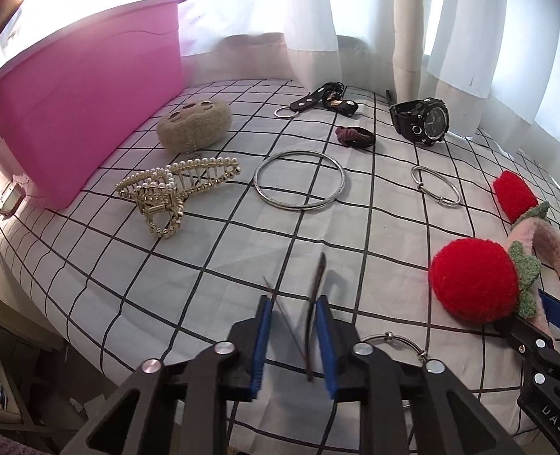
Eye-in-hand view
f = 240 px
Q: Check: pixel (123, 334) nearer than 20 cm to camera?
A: yes
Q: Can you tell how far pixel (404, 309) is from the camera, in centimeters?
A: It's roughly 12 cm from the lens.
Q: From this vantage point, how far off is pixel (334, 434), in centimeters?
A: Around 8 cm.
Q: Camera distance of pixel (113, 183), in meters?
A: The camera is 0.21 m from pixel (113, 183).
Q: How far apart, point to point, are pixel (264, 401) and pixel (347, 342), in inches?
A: Somewhere around 2 in.
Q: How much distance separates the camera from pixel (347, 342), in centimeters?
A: 8 cm from the camera.
